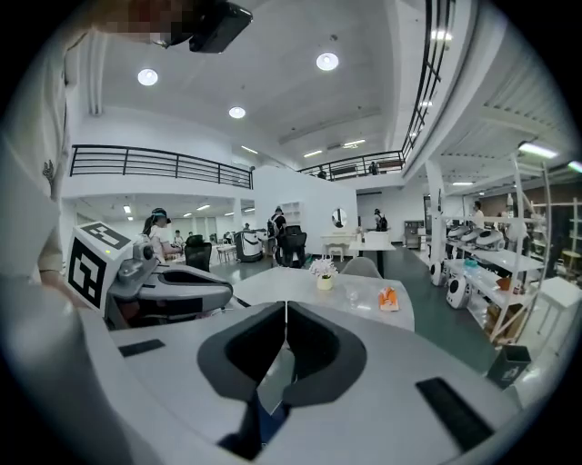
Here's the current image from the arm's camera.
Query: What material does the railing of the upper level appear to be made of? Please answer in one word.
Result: Metal
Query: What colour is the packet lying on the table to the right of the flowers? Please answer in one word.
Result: Orange
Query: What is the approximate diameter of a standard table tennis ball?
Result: About 40 millimetres
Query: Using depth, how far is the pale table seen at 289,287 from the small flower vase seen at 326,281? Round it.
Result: 1 ft.
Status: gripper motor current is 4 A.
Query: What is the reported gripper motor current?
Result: The reported gripper motor current is 4 A.
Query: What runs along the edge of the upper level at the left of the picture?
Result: A black railing
